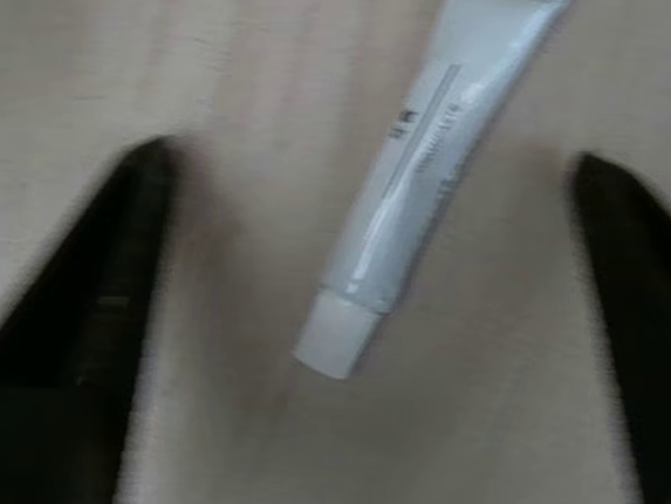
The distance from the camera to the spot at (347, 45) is 111 millimeters.
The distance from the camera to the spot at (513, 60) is 107 millimeters.
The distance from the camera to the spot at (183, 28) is 111 millimeters.
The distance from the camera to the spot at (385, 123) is 112 millimeters.
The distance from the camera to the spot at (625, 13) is 110 millimeters.
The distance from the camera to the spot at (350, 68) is 111 millimeters.
